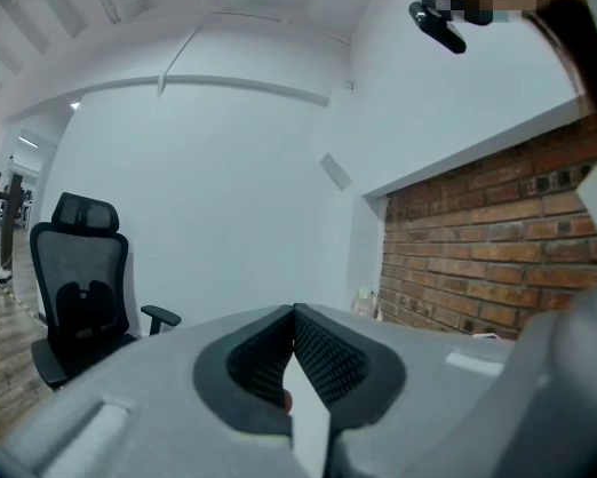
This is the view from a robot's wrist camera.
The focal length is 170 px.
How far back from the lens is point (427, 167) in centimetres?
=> It's roughly 48.5 centimetres from the lens.
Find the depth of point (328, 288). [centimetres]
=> About 97.7 centimetres from the camera.
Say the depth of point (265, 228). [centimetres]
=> The depth is 92.2 centimetres.
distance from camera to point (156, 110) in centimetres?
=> Roughly 76.0 centimetres.
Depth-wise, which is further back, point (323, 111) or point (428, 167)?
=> Looks like point (323, 111).
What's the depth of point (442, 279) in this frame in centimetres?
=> 52.8 centimetres, roughly.
